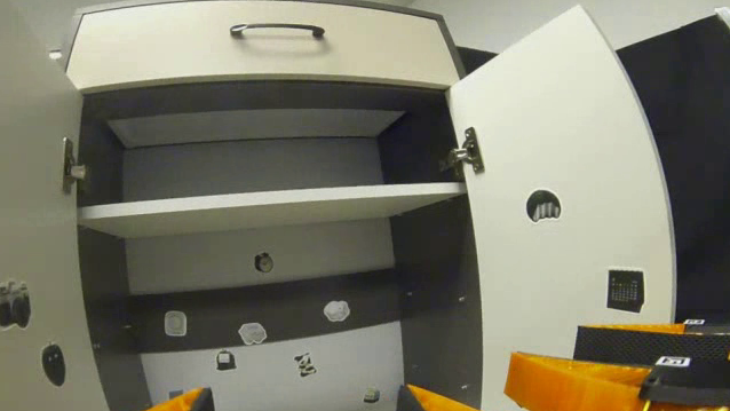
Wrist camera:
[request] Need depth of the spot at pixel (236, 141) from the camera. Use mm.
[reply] 621 millimeters from the camera.
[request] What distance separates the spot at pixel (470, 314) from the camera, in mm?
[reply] I'd estimate 469 millimeters.
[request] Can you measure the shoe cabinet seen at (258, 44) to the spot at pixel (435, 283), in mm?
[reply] approx 457 millimeters
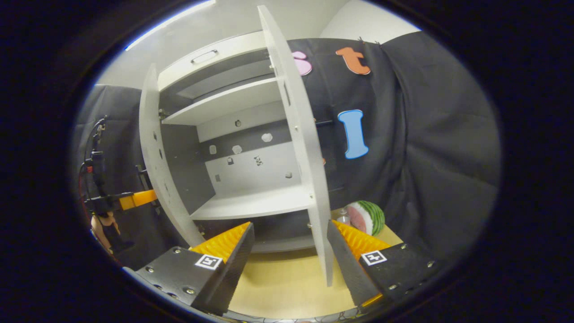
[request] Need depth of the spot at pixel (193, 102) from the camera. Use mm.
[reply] 532 millimeters from the camera.
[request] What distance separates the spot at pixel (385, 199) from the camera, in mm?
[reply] I'd estimate 722 millimeters.
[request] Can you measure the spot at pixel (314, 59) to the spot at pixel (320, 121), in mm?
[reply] approx 414 millimeters
